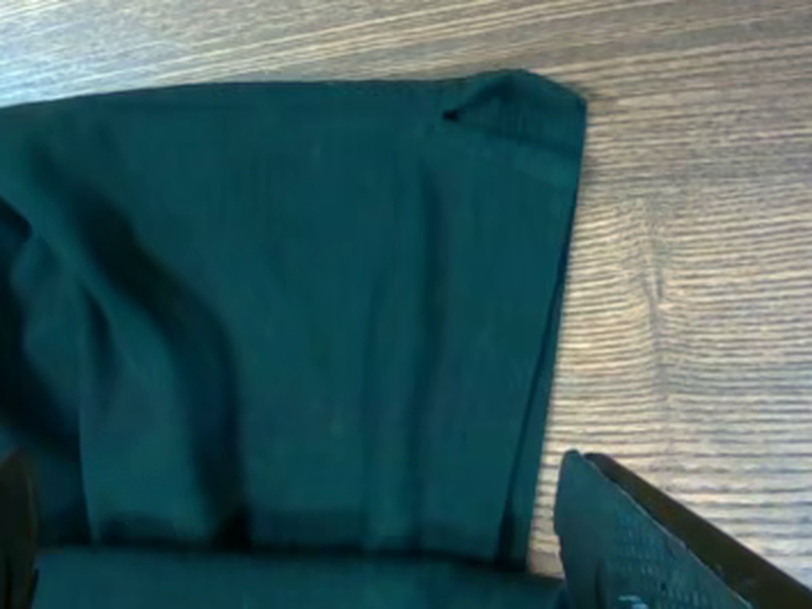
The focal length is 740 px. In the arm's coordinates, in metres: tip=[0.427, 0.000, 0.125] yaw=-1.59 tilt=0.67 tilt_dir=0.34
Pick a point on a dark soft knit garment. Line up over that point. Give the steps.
Dark soft knit garment: pixel (200, 287)
Where the gripper would land: (435, 414)
Offset right in the image ≈ -0.079 m
Offset up in the image ≈ 0.040 m
Image right, in the arm's axes = (cos(yaw), sin(yaw)) = (cos(-1.59), sin(-1.59)) = (-0.019, -1.000)
Image up, in the arm's axes = (-sin(yaw), cos(yaw)) = (1.000, -0.019)
Move = offset right × image right + offset up × image up = -0.079 × (-0.019, -1.000) + 0.040 × (1.000, -0.019) = (0.042, 0.078) m
New position = tip + move = (0.427, 0.000) + (0.042, 0.078) = (0.469, 0.078) m
Length of the move = √(0.042² + 0.078²) = 0.089 m
Lined up before the move (within 0.02 m)? 0.089 ≥ 0.02, so no
